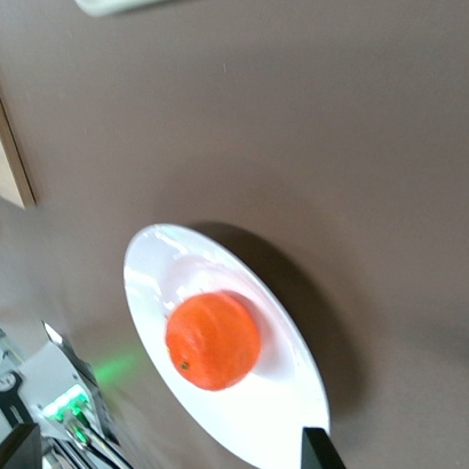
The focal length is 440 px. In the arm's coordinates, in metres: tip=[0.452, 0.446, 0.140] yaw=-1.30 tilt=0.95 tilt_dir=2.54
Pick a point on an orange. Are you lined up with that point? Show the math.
Orange: pixel (213, 335)
Going straight down, the gripper lands at: (367, 276)
Gap right in the picture ≈ -0.073 m
Gap up in the picture ≈ -0.069 m
Picture right, in the arm's axes = (cos(yaw), sin(yaw)) = (cos(-1.30), sin(-1.30)) = (0.267, -0.964)
Picture up, in the arm's axes = (-sin(yaw), cos(yaw)) = (0.964, 0.267)
Move = gap right × picture right + gap up × picture up = -0.073 × (0.267, -0.964) + (-0.069) × (0.964, 0.267) = (-0.086, 0.052) m
Target = tip + move = (0.452, 0.446) + (-0.086, 0.052) = (0.366, 0.498) m
Distance to move = √((-0.086)² + 0.052²) = 0.100 m
Lined up (within 0.02 m)? 0.100 ≥ 0.02, so no
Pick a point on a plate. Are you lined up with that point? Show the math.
Plate: pixel (259, 416)
Going straight down, the gripper lands at: (367, 276)
Gap right in the picture ≈ -0.047 m
Gap up in the picture ≈ -0.160 m
Picture right, in the arm's axes = (cos(yaw), sin(yaw)) = (cos(-1.30), sin(-1.30)) = (0.267, -0.964)
Picture up, in the arm's axes = (-sin(yaw), cos(yaw)) = (0.964, 0.267)
Move = gap right × picture right + gap up × picture up = -0.047 × (0.267, -0.964) + (-0.160) × (0.964, 0.267) = (-0.167, 0.003) m
Target = tip + move = (0.452, 0.446) + (-0.167, 0.003) = (0.285, 0.449) m
Distance to move = √((-0.167)² + 0.003²) = 0.167 m
Lined up (within 0.02 m)? 0.167 ≥ 0.02, so no
